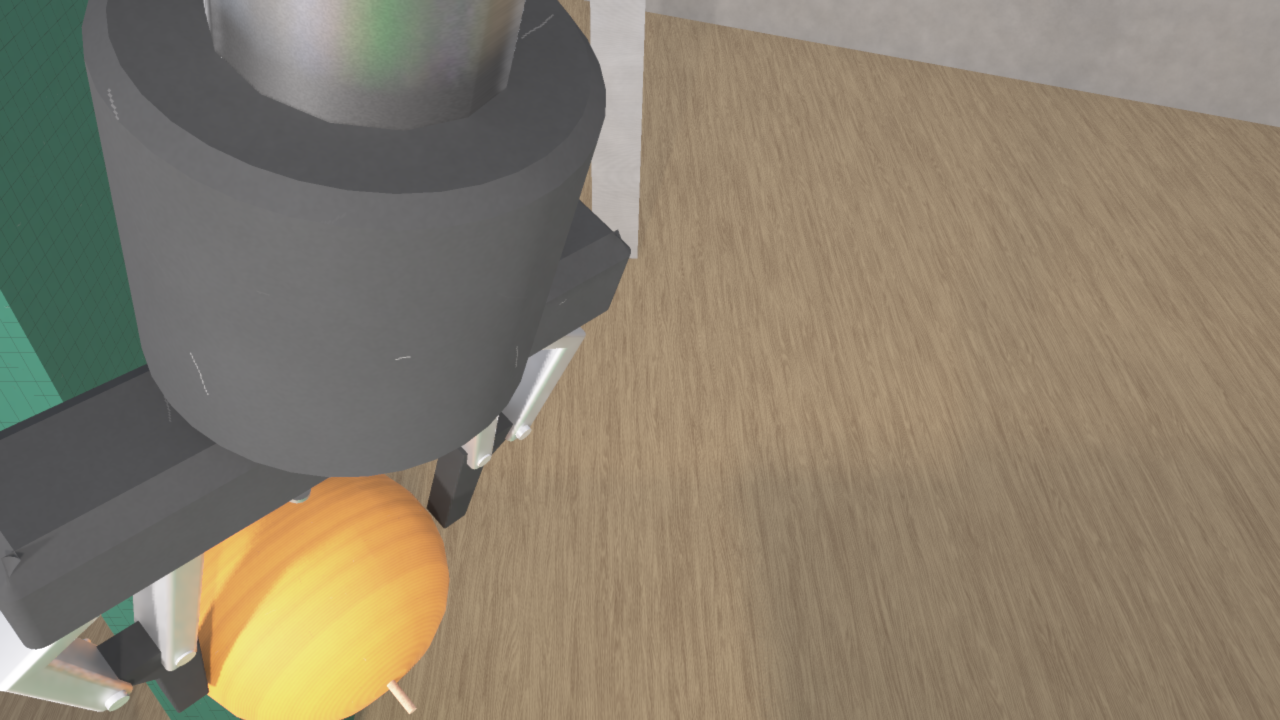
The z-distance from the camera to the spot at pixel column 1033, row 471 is 184 cm.
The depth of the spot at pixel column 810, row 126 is 276 cm.
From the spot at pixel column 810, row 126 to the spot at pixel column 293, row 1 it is 278 cm.
